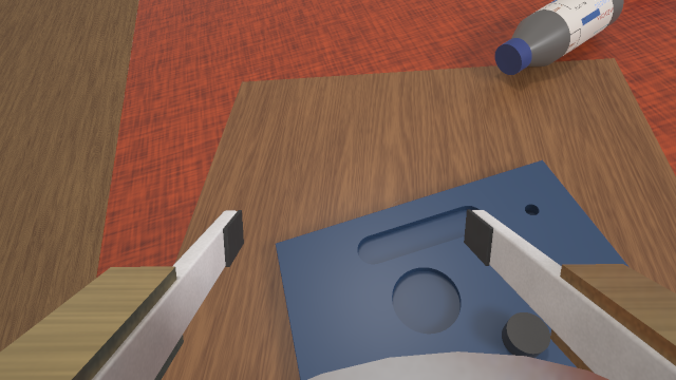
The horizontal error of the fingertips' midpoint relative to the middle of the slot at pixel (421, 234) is 0.07 m.
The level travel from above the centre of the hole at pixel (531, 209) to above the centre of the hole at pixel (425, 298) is 0.10 m.
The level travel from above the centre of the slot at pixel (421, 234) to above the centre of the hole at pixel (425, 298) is 0.05 m.
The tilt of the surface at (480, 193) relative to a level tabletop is 0 degrees.
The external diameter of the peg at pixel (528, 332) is 0.02 m.
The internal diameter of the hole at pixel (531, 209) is 0.01 m.
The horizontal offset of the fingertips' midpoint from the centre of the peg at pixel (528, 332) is 0.09 m.
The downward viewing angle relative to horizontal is 54 degrees.
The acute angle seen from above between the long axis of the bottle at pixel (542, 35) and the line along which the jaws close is 33 degrees.
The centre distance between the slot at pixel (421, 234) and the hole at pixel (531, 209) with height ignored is 0.08 m.
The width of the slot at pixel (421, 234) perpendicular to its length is 0.02 m.
